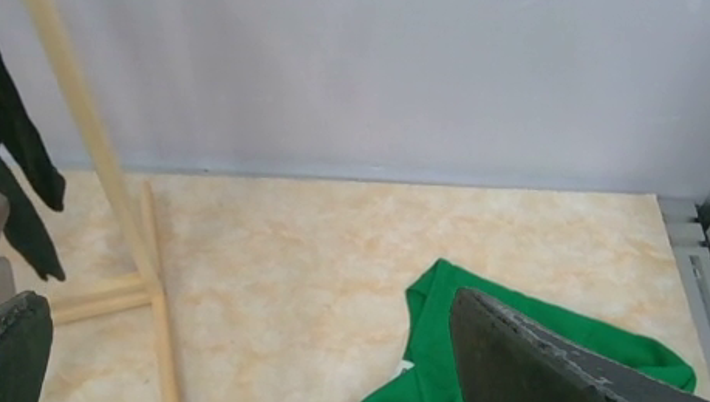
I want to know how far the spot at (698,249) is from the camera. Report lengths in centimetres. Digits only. 70.1
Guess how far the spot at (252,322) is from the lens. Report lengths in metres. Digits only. 0.607
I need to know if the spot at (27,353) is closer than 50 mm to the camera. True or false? False.
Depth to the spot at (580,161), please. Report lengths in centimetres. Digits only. 70.6
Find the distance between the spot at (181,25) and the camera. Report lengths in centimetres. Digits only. 61.0
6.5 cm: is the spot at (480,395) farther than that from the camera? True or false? True.
